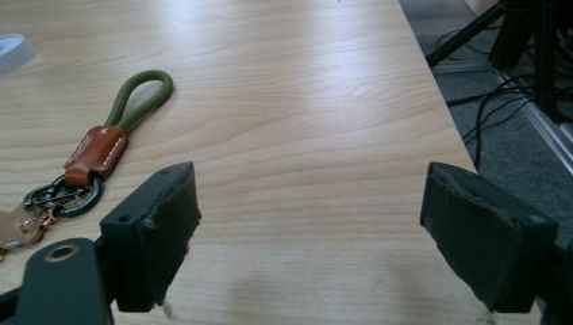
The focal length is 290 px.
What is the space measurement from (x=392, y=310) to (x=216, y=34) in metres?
0.260

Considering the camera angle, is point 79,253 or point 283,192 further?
point 283,192

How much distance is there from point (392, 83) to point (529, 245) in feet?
0.482

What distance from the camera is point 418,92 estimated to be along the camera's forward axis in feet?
0.591

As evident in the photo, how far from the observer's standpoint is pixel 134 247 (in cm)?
6.4

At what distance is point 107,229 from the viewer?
64 millimetres

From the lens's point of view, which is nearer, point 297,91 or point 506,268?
point 506,268

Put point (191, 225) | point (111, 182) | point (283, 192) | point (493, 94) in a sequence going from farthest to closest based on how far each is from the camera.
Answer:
point (493, 94) → point (111, 182) → point (283, 192) → point (191, 225)

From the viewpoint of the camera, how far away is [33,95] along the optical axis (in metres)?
0.242

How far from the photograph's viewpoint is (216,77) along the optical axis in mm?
221

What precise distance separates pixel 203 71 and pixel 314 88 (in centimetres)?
9.3

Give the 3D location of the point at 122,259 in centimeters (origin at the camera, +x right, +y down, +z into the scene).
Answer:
(-3.7, 2.2, 6.5)

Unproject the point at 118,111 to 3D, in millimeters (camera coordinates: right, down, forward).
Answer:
(-110, -34, 192)

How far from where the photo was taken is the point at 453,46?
116.2 centimetres

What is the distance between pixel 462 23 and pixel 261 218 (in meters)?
1.735

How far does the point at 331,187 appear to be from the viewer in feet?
0.467

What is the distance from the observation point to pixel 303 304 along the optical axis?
0.360 ft
